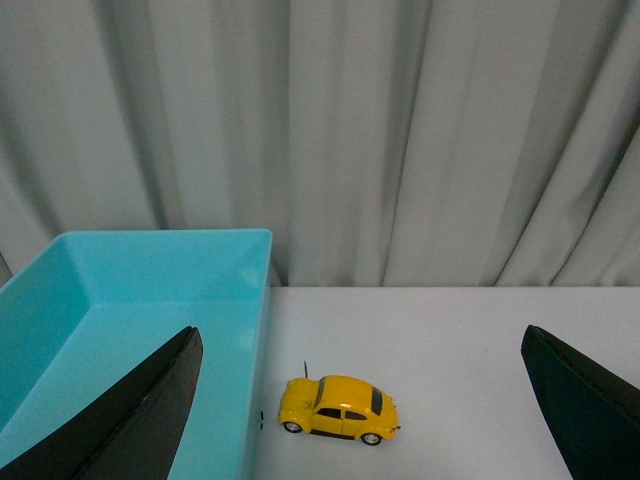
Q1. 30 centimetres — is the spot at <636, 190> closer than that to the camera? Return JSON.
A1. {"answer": false}

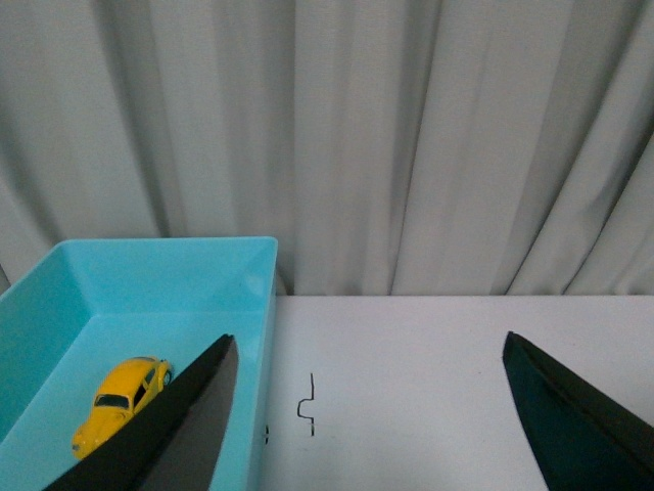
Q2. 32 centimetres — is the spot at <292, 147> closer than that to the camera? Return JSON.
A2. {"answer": false}

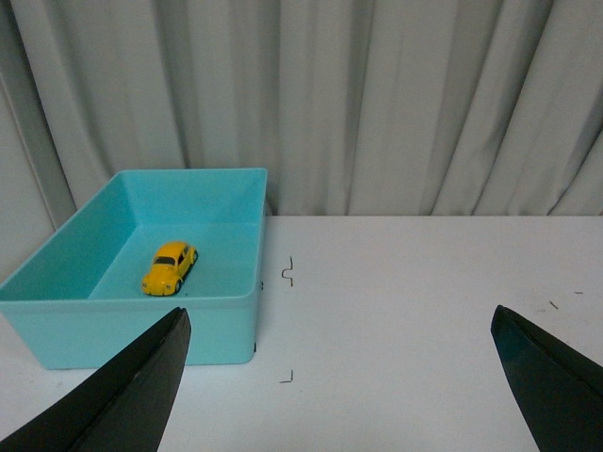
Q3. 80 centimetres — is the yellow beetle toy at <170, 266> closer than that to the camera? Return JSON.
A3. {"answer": true}

